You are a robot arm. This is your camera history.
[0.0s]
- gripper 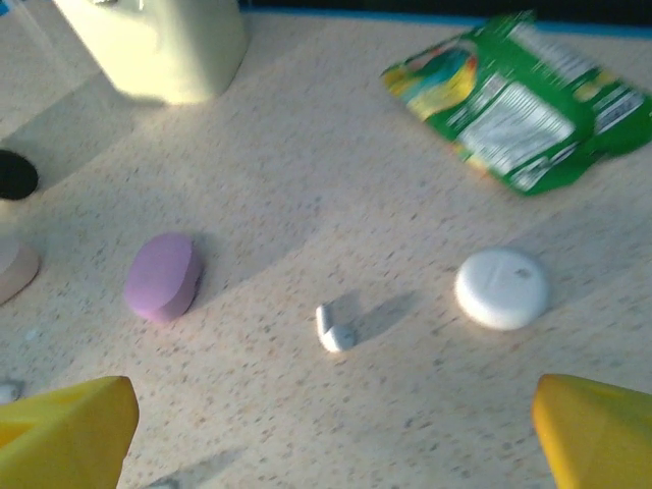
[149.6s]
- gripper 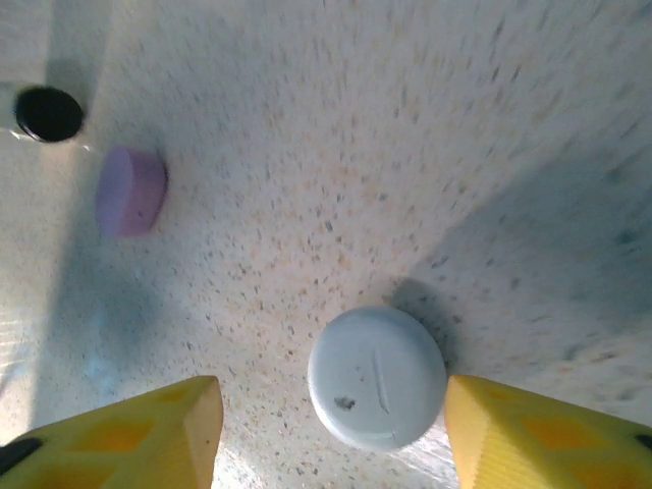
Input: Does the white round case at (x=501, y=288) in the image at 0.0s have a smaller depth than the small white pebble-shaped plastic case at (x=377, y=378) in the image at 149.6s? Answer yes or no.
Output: No.
